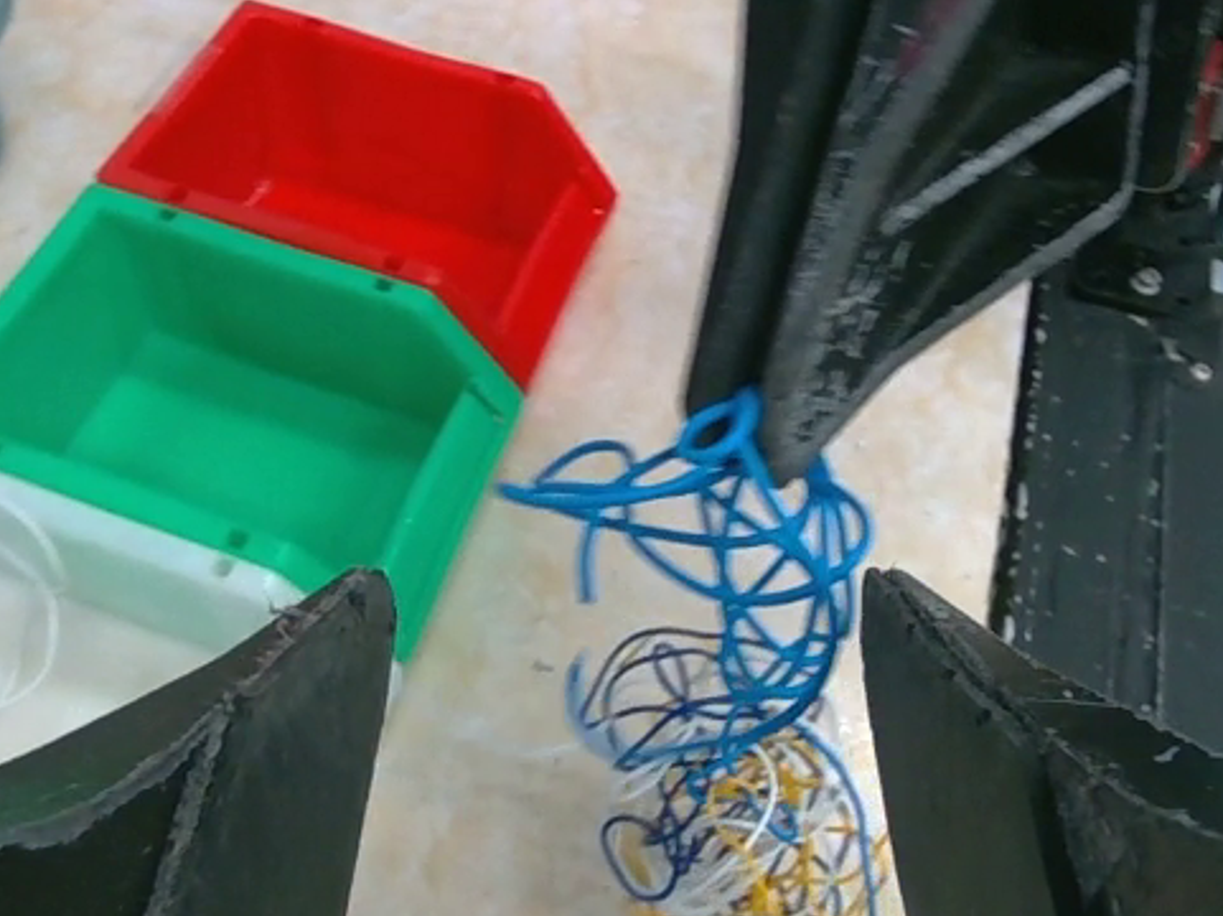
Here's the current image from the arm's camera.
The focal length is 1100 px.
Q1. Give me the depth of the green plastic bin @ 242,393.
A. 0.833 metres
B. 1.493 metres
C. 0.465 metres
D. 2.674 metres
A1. C.

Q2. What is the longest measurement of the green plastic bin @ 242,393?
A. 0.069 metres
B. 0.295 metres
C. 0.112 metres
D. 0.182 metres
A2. D.

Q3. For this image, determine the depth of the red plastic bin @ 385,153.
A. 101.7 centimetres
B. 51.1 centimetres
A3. B.

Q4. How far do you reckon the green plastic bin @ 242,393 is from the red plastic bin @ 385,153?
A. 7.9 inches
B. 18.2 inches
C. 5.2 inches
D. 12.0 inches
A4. C.

